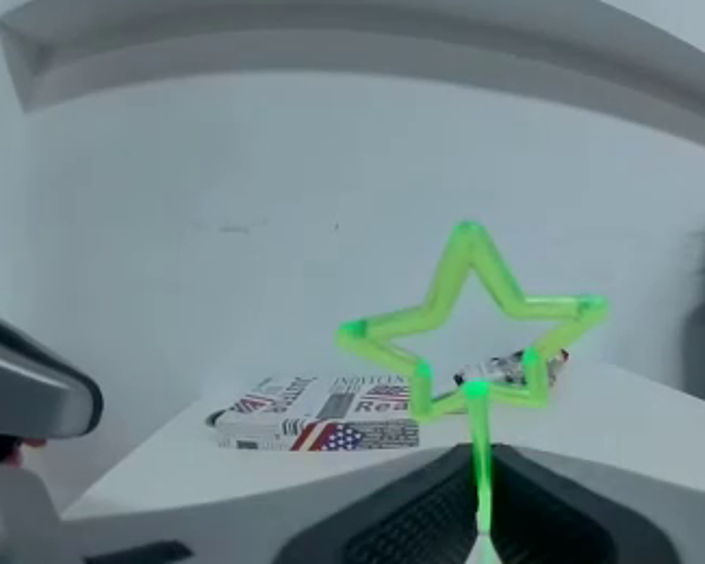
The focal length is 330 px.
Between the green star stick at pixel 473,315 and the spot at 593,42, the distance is 68 cm.
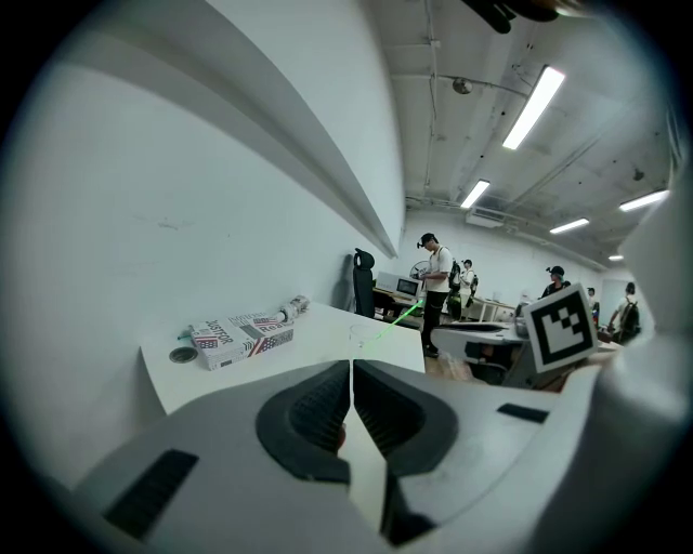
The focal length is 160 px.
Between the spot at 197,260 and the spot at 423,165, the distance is 371 cm.
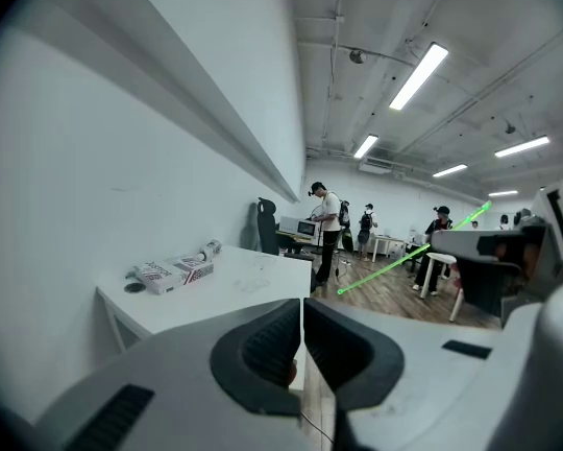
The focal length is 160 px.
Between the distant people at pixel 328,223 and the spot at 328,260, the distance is 57 cm.
